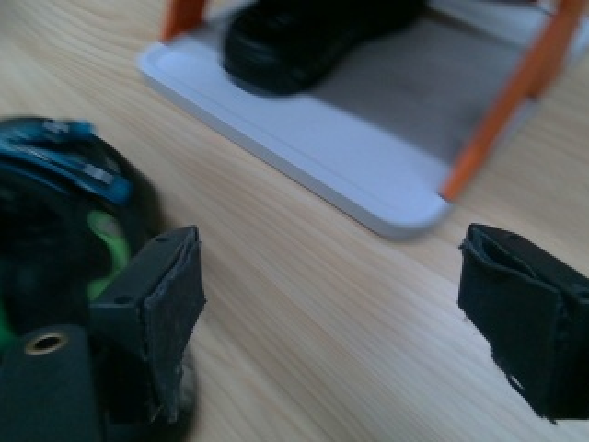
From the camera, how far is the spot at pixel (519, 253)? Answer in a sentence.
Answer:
The depth is 8.1cm.
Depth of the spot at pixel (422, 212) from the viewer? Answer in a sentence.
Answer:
I'd say 19.6cm.
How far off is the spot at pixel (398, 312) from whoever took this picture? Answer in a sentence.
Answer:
The spot at pixel (398, 312) sits about 18.1cm away.
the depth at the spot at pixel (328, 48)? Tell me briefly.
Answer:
About 25.9cm from the camera.
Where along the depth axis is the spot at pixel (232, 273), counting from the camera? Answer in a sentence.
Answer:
The depth is 19.5cm.
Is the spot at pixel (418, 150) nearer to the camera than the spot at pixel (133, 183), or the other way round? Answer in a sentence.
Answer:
The closer one is the spot at pixel (133, 183).
